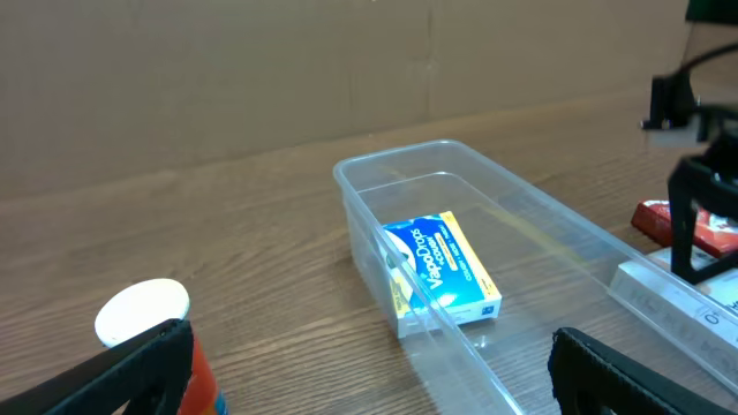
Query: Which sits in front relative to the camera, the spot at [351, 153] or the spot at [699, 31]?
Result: the spot at [351, 153]
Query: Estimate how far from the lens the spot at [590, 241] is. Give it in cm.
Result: 26.5 cm
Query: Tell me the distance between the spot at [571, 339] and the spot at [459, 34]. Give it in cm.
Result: 63.4 cm
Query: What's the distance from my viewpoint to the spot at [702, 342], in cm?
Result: 26.1 cm
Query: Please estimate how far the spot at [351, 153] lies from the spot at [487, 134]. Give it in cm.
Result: 23.2 cm
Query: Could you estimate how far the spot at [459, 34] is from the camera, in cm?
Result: 62.3 cm
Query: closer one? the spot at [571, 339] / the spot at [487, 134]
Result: the spot at [571, 339]
